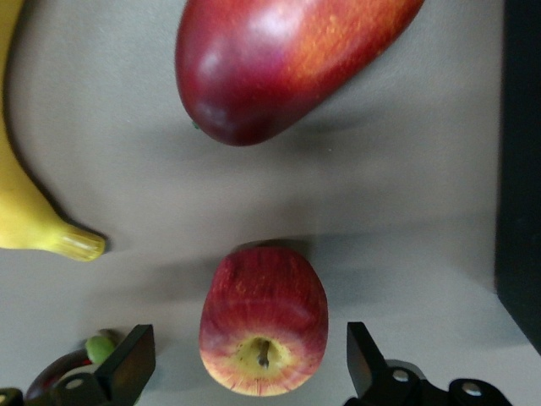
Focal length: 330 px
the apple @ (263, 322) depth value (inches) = 6
